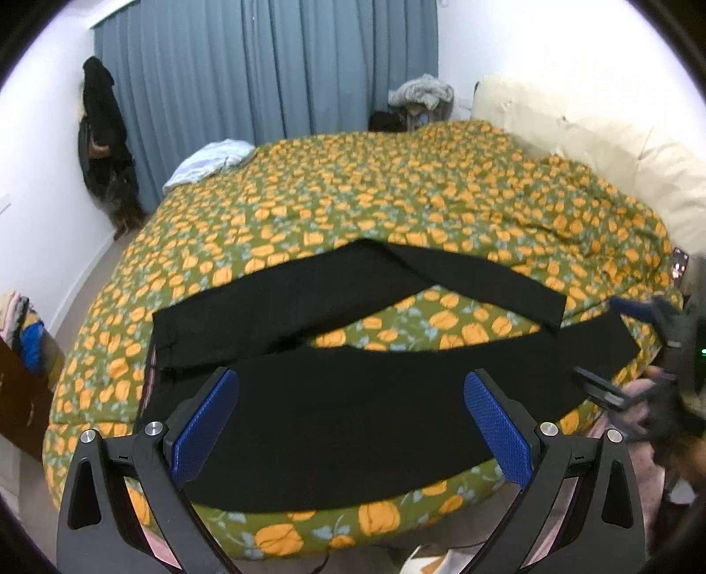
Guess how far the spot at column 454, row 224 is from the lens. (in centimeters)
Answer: Approx. 67.2 centimeters
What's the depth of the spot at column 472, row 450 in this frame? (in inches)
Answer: Approx. 10.3 inches
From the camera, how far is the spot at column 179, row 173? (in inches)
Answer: Approx. 43.8 inches
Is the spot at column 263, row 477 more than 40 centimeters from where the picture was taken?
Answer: No
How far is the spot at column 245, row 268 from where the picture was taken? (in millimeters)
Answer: Approx. 531 millimeters
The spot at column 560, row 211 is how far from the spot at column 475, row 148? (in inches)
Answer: Approx. 22.8 inches
